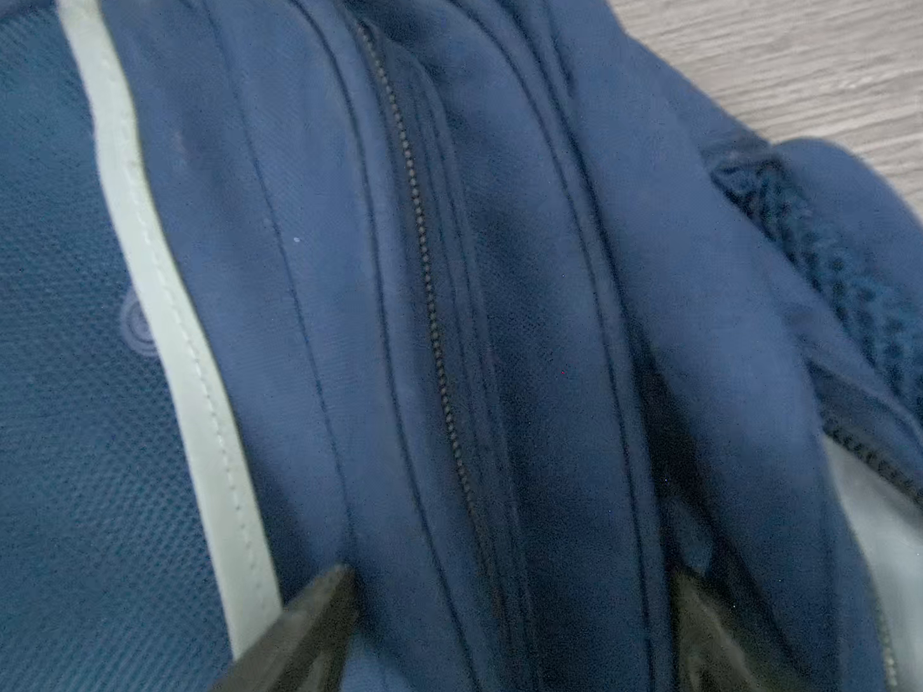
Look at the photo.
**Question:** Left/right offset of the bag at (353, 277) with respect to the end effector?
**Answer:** Approximately 1.1 in to the left.

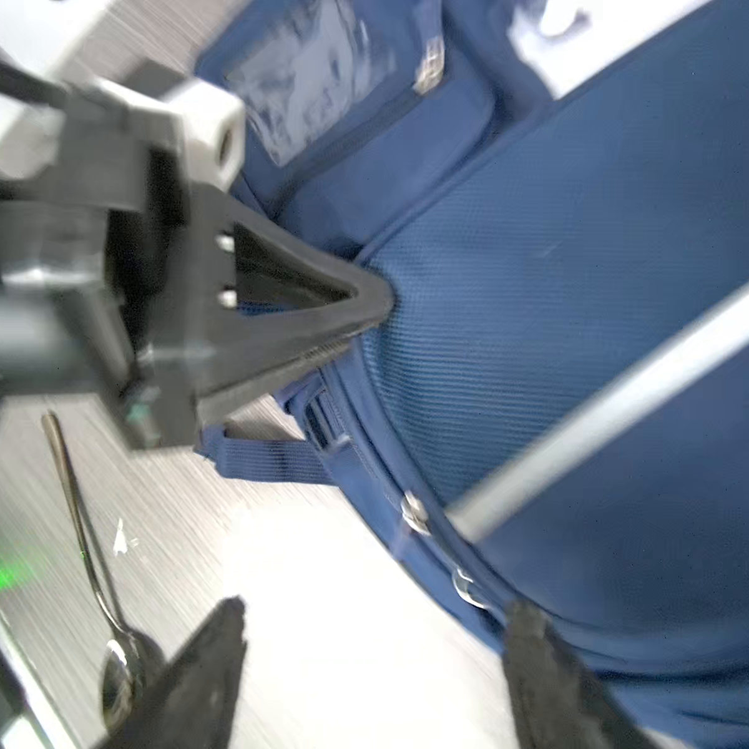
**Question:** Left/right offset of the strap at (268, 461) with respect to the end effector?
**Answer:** Approximately 2.8 in to the left.

